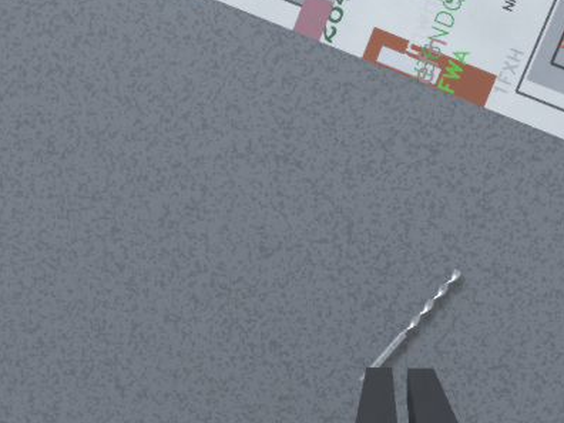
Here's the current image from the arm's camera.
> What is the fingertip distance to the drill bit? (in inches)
approx. 2.9 inches
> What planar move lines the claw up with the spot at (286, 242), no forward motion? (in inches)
1.7 inches left and 0.5 inches up
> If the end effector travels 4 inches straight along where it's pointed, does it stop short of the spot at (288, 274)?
no
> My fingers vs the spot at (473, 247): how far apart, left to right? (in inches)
1.4 inches right
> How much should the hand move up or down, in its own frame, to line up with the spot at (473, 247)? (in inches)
0.5 inches up
